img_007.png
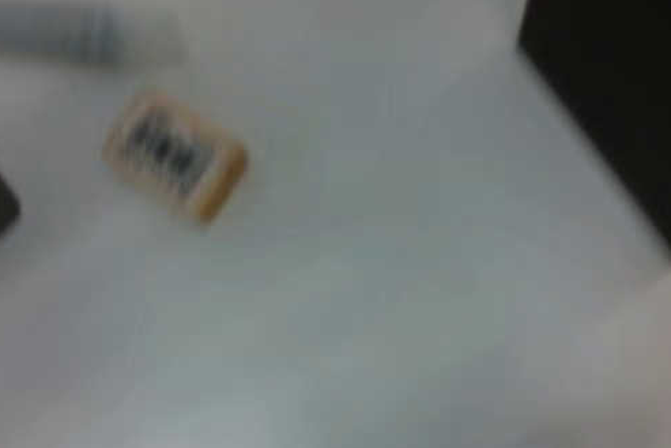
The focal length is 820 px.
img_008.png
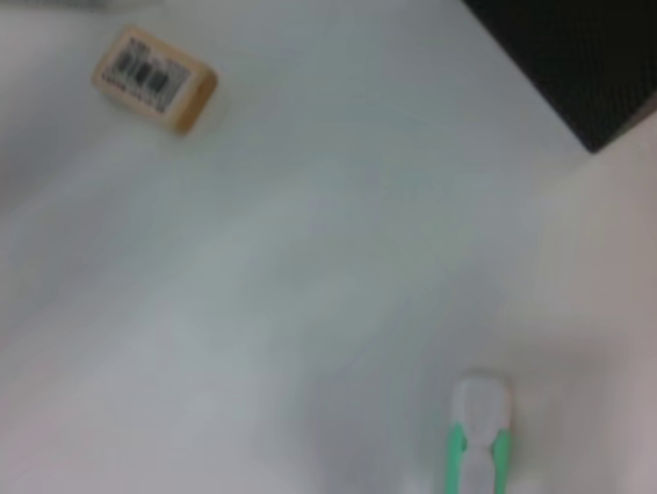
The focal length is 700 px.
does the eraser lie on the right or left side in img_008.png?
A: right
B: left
B

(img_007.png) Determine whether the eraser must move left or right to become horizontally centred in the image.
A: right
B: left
A

